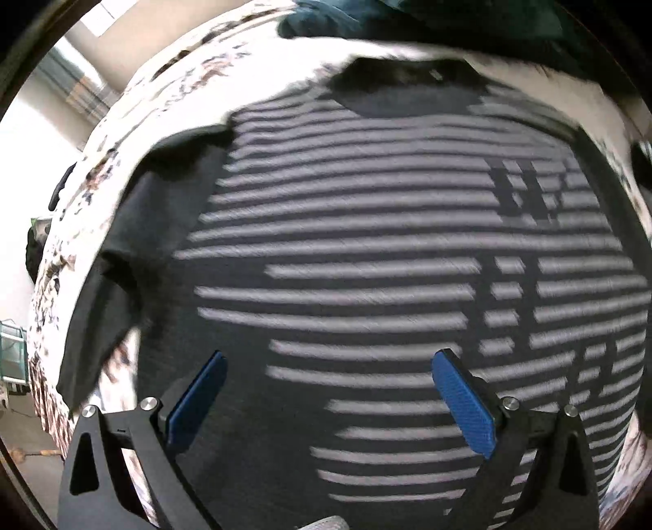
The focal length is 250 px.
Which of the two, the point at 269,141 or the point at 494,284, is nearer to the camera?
the point at 494,284

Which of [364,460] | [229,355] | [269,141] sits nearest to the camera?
[364,460]

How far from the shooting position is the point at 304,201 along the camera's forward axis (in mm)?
191

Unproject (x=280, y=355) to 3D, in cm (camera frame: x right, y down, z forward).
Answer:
(-3.2, 5.5, 16.2)

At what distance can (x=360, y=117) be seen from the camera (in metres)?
0.204

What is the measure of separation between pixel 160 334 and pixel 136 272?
0.066 metres

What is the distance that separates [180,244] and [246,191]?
8.3 cm

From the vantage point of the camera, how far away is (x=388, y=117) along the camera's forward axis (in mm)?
197

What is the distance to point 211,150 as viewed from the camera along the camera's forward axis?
228 millimetres

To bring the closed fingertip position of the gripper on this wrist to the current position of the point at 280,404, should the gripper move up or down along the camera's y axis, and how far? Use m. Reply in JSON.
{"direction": "down", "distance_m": 0.054}

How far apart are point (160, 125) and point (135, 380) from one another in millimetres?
429

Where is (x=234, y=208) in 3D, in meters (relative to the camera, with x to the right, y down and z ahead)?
(-0.083, -0.061, 0.207)

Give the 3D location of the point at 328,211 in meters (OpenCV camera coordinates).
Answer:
(0.001, -0.049, 0.183)

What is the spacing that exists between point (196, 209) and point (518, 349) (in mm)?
297

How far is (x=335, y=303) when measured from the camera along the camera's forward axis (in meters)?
0.163

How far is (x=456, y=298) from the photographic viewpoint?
144 millimetres

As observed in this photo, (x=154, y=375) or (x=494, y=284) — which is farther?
(x=154, y=375)

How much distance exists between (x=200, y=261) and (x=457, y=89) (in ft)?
1.075

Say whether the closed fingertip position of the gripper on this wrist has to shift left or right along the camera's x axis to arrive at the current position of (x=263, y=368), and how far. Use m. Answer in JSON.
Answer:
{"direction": "left", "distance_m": 0.044}

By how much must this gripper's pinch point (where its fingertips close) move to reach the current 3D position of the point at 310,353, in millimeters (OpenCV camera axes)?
(-10, 16, 28)

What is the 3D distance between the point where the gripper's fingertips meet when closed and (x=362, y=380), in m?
0.041

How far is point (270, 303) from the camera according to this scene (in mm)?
175

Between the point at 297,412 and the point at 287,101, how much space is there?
0.320 m

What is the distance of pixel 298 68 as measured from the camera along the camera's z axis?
0.265m

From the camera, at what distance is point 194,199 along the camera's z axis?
0.219 m

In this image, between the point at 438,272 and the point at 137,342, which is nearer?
the point at 438,272

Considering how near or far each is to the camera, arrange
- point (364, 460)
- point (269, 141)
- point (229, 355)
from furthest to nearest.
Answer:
point (269, 141) > point (229, 355) > point (364, 460)
